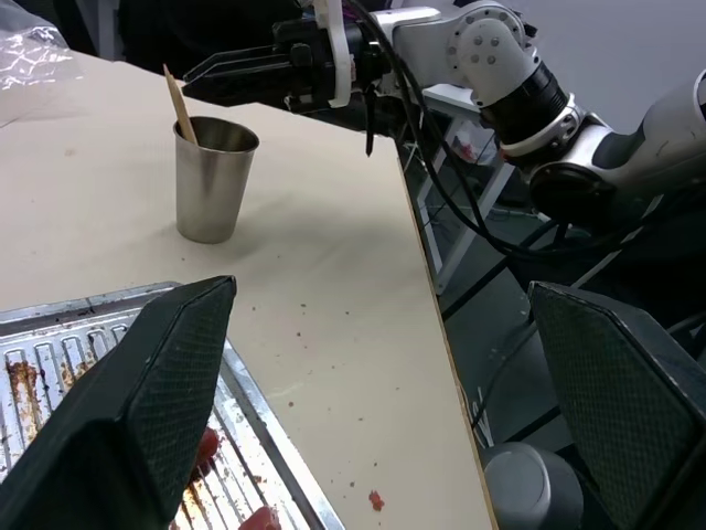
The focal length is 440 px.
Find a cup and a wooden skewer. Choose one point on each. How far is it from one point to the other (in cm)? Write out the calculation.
Cup: at (214, 166), depth ≈ 31.3 cm
Wooden skewer: at (182, 116), depth ≈ 30.4 cm
Offset across the image ≈ 3.8 cm
Depth offset = 31.3 - 30.4 = 0.9 cm
Total distance = √(offset across the image² + depth offset²) = √(3.8² + 0.9²) = 3.9 cm
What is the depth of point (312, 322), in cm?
31.4
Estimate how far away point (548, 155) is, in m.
0.36
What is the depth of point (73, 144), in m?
0.40
